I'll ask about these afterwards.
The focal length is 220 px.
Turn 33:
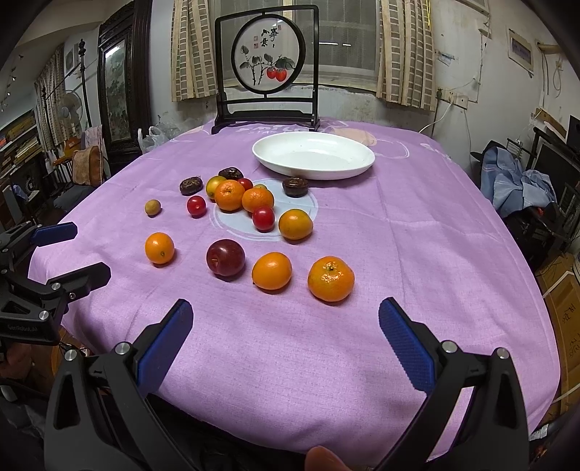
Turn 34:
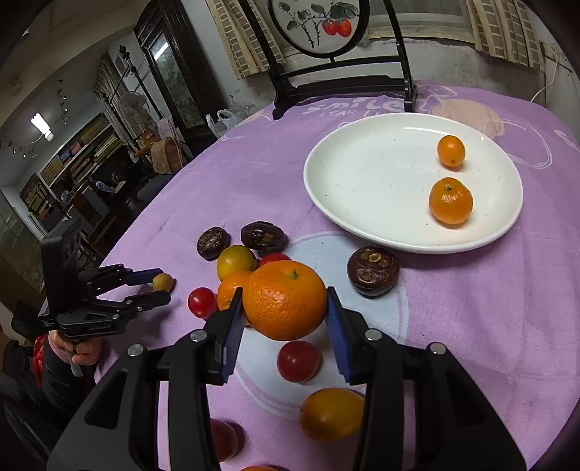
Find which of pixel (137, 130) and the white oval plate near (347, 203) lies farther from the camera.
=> Pixel (137, 130).
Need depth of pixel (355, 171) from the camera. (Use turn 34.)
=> Approx. 26.1 cm.
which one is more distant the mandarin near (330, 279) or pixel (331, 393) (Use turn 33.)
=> The mandarin near (330, 279).
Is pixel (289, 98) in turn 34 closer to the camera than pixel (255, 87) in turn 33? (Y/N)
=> Y.
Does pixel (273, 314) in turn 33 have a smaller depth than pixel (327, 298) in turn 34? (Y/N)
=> N.
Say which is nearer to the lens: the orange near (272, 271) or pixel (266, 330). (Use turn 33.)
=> Pixel (266, 330).
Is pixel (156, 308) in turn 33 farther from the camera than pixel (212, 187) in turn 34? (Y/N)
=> N.
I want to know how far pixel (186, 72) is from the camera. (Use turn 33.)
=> Approx. 96.0 cm.
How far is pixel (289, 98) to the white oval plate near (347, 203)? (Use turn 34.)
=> Approx. 47.3 cm.
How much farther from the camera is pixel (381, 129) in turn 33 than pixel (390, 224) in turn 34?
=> 45.6 cm.
